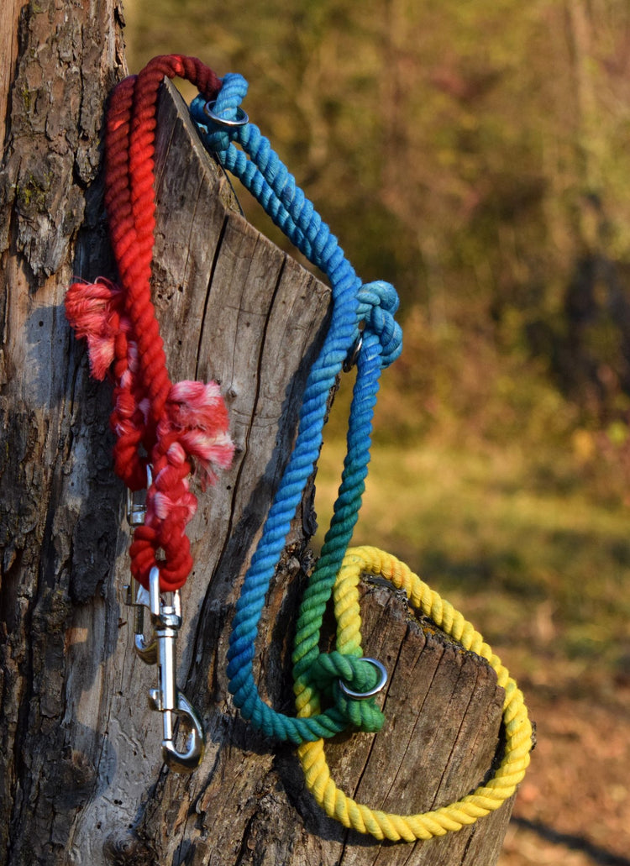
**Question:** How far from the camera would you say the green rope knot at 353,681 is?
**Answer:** About 60.5 centimeters

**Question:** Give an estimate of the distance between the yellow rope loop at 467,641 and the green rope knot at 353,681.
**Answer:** About 8.1 centimeters

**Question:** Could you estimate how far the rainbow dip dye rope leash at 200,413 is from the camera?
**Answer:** About 58.0 centimeters

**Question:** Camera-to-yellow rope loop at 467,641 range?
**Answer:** About 65.5 centimeters

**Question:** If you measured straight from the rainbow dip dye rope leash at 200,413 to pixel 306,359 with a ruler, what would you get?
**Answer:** About 6.5 centimeters

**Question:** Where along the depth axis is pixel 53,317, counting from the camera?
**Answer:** About 60.7 centimeters

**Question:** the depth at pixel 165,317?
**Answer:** About 60.3 centimeters

